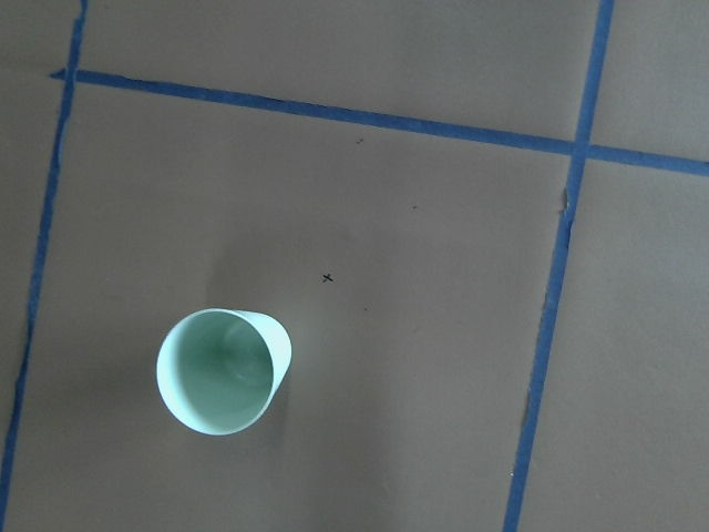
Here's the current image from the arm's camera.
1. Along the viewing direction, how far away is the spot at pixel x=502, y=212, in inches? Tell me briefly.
The camera is 14.8in from the spot at pixel x=502, y=212.
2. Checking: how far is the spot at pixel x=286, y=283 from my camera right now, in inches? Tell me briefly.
About 15.5in.
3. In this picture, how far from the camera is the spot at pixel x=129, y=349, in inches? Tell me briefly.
It's roughly 16.0in from the lens.
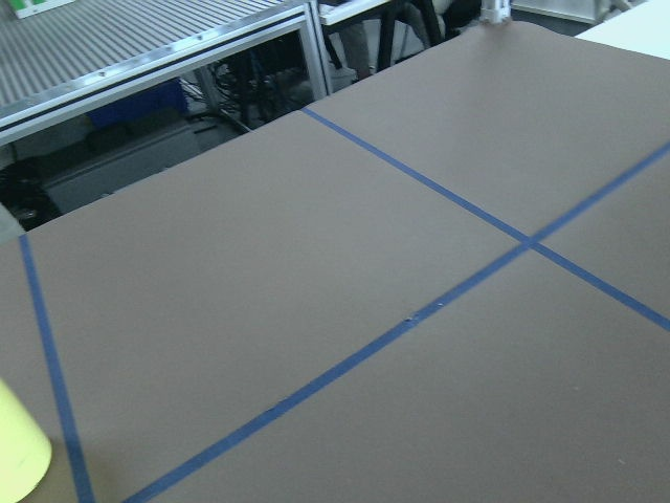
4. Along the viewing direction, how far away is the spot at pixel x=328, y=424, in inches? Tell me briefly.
The camera is 13.5in from the spot at pixel x=328, y=424.
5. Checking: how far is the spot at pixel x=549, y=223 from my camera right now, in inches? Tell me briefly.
About 19.8in.
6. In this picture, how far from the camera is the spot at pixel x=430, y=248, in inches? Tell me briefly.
It's roughly 19.4in from the lens.
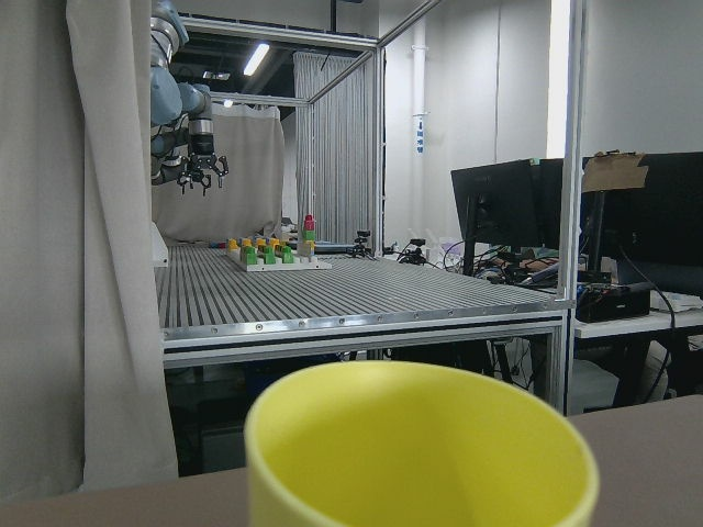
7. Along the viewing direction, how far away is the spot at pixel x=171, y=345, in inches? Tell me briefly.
The camera is 34.9in from the spot at pixel x=171, y=345.
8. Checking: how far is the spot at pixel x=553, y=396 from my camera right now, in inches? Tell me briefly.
About 46.9in.
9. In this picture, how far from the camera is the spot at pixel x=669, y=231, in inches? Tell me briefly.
It's roughly 57.4in from the lens.
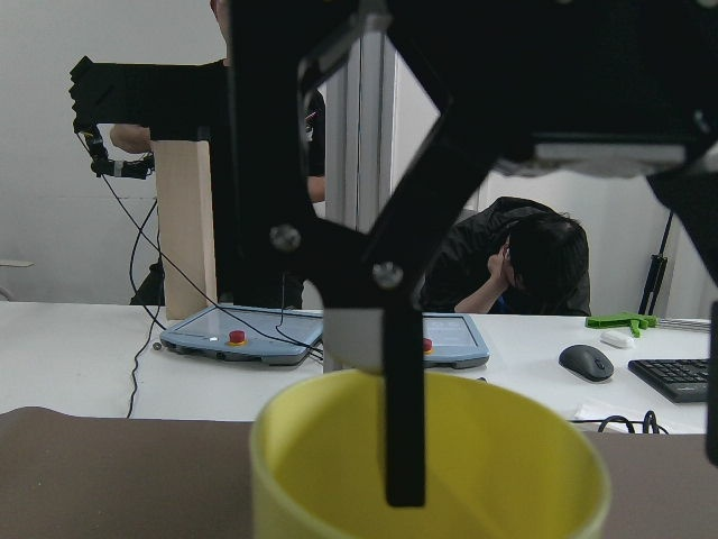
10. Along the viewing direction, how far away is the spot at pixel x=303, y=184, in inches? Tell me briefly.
The camera is 5.1in from the spot at pixel x=303, y=184.
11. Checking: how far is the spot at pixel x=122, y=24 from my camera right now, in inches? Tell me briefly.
About 87.0in.
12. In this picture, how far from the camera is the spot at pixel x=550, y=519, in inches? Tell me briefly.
It's roughly 4.4in from the lens.
